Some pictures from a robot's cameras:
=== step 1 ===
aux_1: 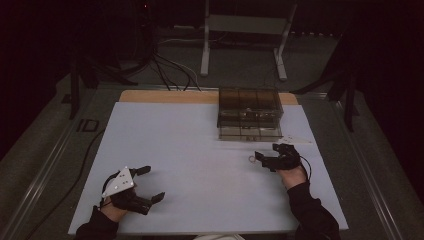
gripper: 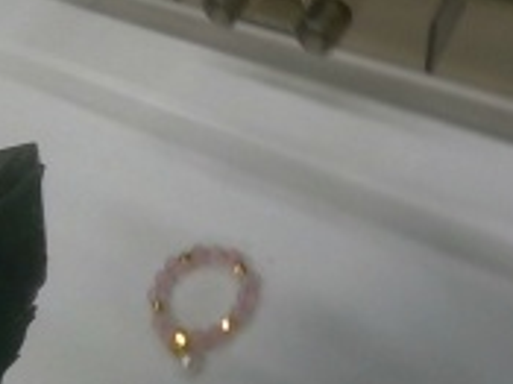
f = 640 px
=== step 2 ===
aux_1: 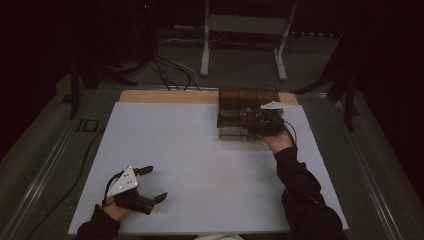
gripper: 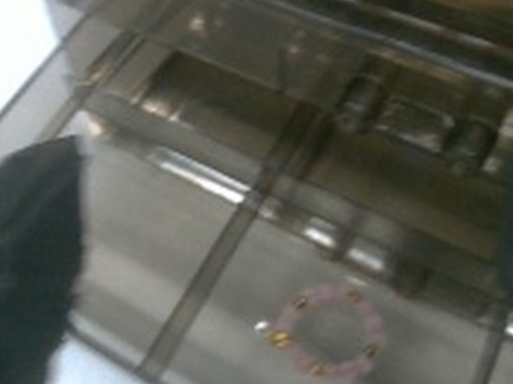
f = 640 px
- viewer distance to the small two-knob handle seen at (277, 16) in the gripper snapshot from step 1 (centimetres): 15
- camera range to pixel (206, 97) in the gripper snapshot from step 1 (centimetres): 20
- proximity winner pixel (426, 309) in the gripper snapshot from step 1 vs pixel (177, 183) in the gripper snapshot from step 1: pixel (426, 309) in the gripper snapshot from step 1
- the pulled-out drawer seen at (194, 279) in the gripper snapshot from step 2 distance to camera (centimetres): 22
